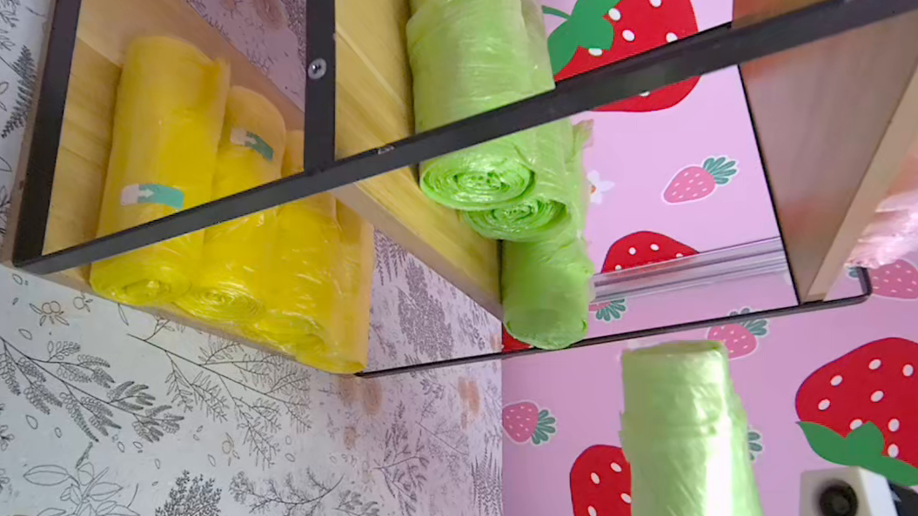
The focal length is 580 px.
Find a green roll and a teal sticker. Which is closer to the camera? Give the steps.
Green roll: pixel (698, 515), depth: about 22.9 cm
Teal sticker: pixel (141, 192), depth: about 27.4 cm
Depths: 22.9 < 27.4
Closer: green roll
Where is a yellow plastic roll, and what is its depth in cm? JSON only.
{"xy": [170, 98], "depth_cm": 29.4}
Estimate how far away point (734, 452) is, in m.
0.236
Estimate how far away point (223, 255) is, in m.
0.306
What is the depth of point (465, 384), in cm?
73.8
